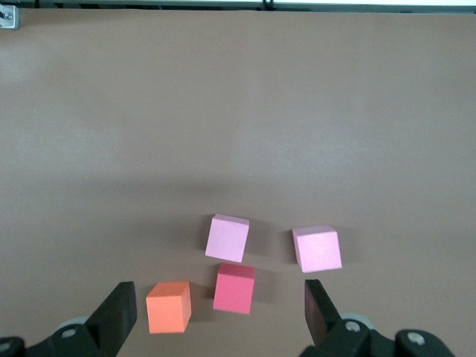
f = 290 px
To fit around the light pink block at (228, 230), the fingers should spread 2 in.
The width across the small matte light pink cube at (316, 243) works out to 3 in.
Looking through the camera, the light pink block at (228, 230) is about 18 in away.
